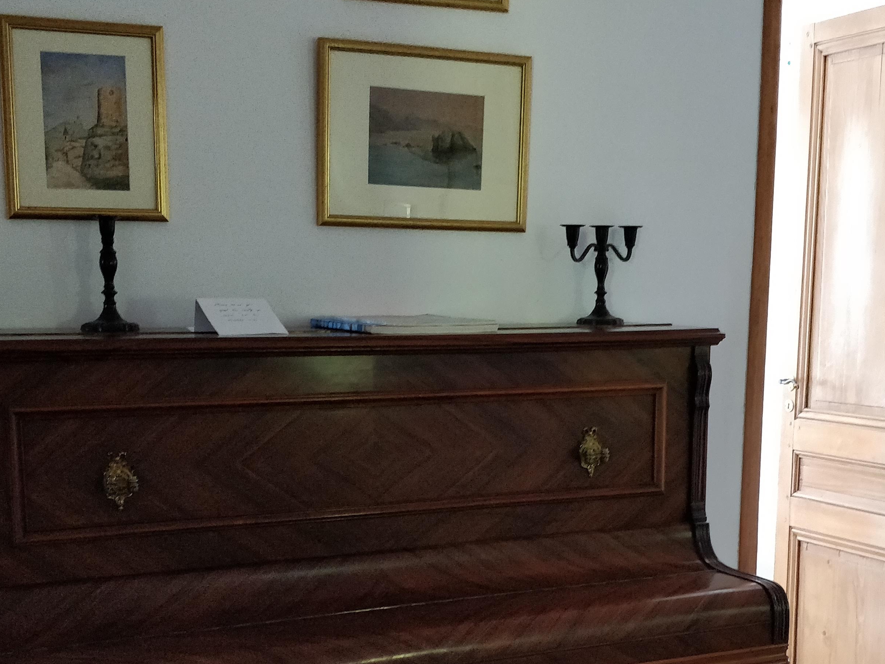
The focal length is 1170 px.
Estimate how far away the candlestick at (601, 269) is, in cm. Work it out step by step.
Edge pixels: (600, 225), (600, 327)
True size ≈ 20.2 cm
Size in pixels = 327 - 225 = 102 px
Distance = focal length * true size / size in pixels = 1170 * 20.2 / 102 = 231.7 cm
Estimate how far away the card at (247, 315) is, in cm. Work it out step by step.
Edge pixels: (193, 329), (287, 329)
True size ≈ 16.7 cm
Size in pixels = 287 - 193 = 94 px
Distance = focal length * true size / size in pixels = 1170 * 16.7 / 94 = 207.9 cm
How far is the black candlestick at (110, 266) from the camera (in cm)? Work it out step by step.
Edge pixels: (110, 216), (109, 334)
True size ≈ 20.8 cm
Size in pixels = sqrt((110 - 109)^2 + (334 - 216)^2) = 118 px
Distance = focal length * true size / size in pixels = 1170 * 20.8 / 118 = 206.2 cm
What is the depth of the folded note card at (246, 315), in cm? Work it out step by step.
Edge pixels: (193, 327), (286, 328)
True size ≈ 16.6 cm
Size in pixels = sqrt((286 - 193)^2 + (328 - 327)^2) = 93 px
Distance = focal length * true size / size in pixels = 1170 * 16.6 / 93 = 208.8 cm
